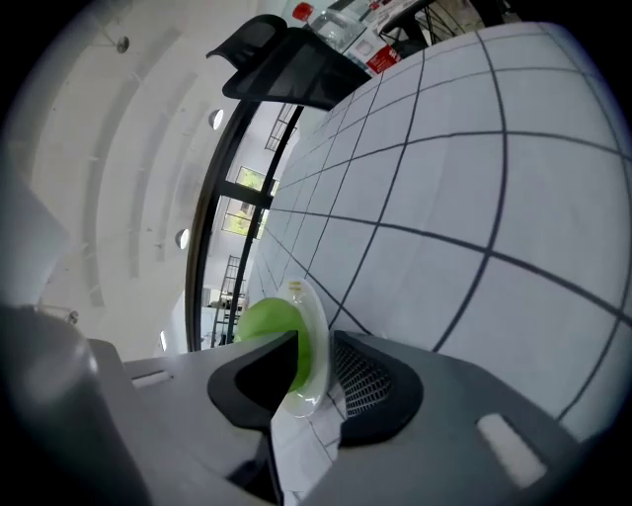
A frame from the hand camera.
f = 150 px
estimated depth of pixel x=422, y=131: 7.3 centimetres
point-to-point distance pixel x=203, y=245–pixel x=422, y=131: 68.5 centimetres
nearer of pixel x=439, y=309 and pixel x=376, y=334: pixel x=439, y=309
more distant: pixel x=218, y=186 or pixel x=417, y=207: pixel x=218, y=186
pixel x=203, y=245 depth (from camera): 51.0 centimetres
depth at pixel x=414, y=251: 7.1 centimetres
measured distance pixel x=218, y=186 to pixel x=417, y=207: 62.8 centimetres
